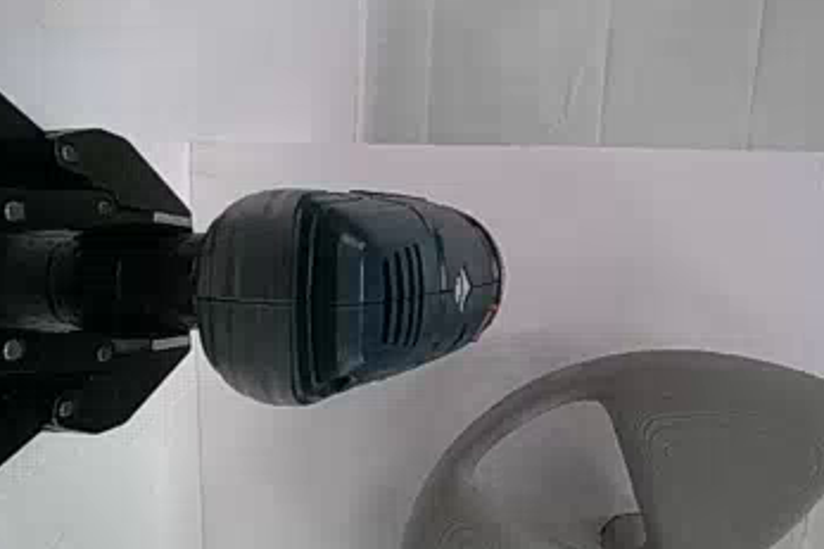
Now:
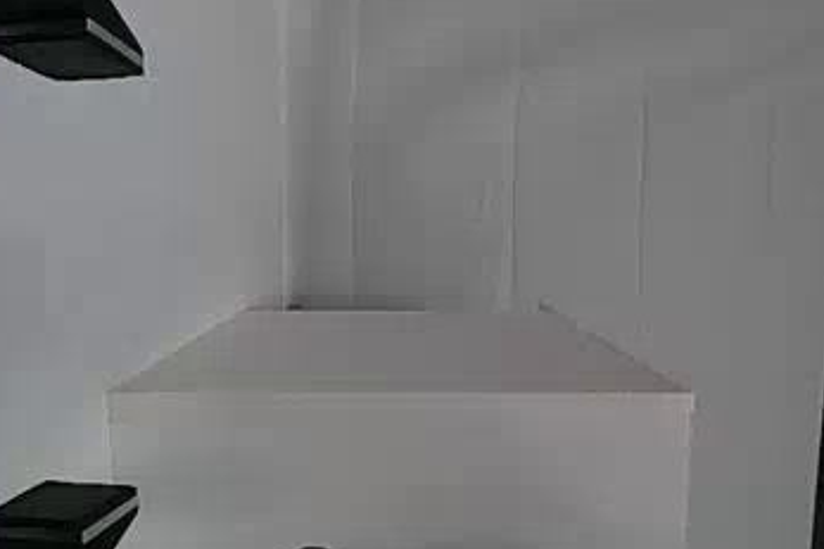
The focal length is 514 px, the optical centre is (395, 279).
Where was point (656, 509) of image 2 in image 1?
[809, 299]
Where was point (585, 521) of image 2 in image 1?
[717, 310]
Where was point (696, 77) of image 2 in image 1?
out of view
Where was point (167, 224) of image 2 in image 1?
[251, 14]
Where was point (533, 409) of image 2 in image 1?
[663, 169]
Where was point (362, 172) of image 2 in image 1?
[441, 59]
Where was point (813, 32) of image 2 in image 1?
out of view
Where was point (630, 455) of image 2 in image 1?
[781, 229]
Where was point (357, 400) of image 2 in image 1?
[457, 152]
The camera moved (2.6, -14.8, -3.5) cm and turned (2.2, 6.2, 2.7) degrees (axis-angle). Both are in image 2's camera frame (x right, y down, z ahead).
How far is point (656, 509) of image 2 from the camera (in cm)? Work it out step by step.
In image 1: (809, 299)
Lens distortion: small
Without the rotation = (809, 299) rotated by (-2.2, -6.2, -2.7) degrees = (726, 300)
Disparity in y = 300 - 509 = -209 px
Pixels from centre = 300 - 279 = 21 px
Depth = (focal length × move down - pixels from centre × move ahead) / disparity = (514 × (-14.8) - 21 × (-3.5)) / (-209) = (-7607.2 - (-73.5)) / (-209) = -7533.7 / (-209) = 36.0 cm
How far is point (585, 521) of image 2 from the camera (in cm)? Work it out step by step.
In image 1: (717, 310)
Lens distortion: small
Without the rotation = (717, 310) rotated by (-2.2, -6.2, -2.7) degrees = (646, 314)
Disparity in y = 314 - 521 = -207 px
Pixels from centre = 314 - 279 = 35 px
Depth = (focal length × move down - pixels from centre × move ahead) / disparity = (514 × (-14.8) - 35 × (-3.5)) / (-207) = (-7607.2 - (-122.5)) / (-207) = -7484.7 / (-207) = 36.2 cm
